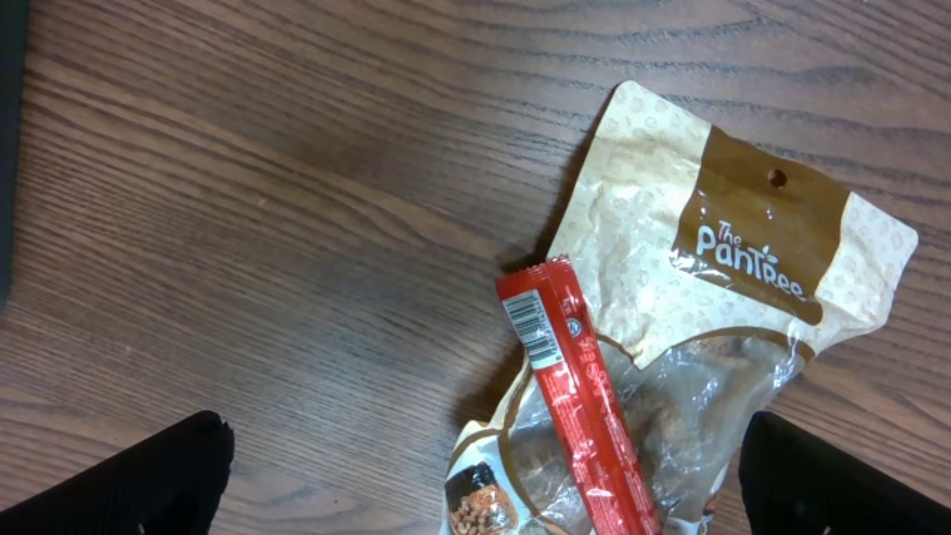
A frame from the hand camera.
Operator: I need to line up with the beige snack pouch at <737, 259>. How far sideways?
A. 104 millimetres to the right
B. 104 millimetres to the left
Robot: A. 104 millimetres to the right
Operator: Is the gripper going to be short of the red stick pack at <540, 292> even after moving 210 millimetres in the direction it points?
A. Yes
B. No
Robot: B. No
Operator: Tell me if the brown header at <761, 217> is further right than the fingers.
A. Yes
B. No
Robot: A. Yes
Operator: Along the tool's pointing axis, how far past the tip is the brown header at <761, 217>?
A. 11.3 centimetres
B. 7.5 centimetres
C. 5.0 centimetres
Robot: A. 11.3 centimetres
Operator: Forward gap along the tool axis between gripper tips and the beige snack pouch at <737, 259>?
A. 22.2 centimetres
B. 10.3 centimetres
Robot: B. 10.3 centimetres
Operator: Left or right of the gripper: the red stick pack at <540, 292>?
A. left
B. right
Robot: B. right
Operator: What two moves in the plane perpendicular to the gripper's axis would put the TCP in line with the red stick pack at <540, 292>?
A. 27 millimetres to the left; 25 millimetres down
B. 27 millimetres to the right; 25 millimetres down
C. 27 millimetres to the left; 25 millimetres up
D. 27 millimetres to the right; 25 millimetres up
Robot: B. 27 millimetres to the right; 25 millimetres down
